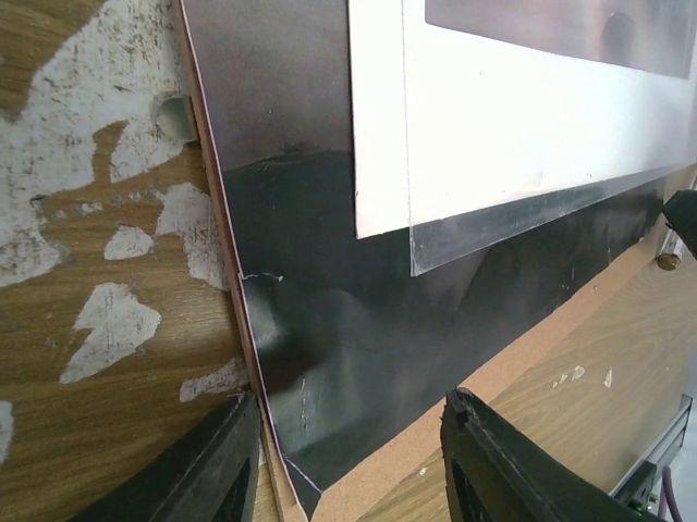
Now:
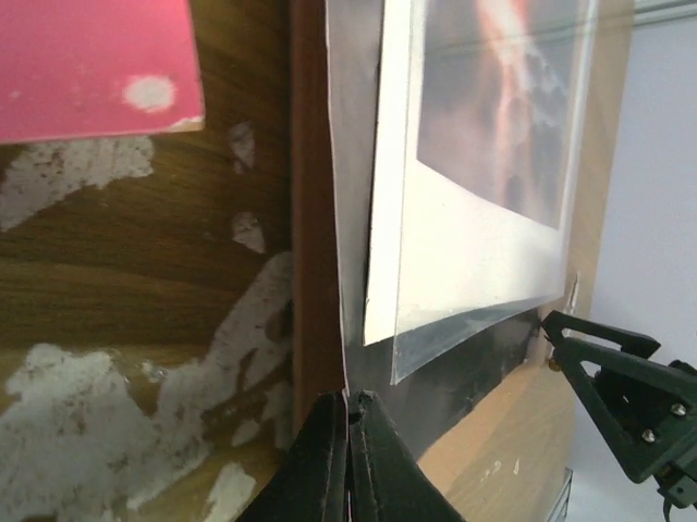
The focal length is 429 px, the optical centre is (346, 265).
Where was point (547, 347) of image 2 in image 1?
[655, 238]
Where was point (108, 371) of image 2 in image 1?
out of view
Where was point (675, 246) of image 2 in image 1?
out of view
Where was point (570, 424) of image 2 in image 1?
[690, 344]
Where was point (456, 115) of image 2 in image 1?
out of view
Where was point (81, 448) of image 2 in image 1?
out of view
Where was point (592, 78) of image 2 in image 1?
out of view
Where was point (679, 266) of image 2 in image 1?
out of view
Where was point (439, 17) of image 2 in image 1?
out of view
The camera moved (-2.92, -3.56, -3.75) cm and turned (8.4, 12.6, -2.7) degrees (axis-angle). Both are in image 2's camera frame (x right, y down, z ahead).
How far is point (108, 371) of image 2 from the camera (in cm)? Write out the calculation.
Same point in image 1: out of view, so can't triangulate
Depth by eye ≈ 7.4 cm
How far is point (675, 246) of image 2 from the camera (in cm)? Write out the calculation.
Same point in image 1: out of view, so can't triangulate
Depth by eye ≈ 59.9 cm
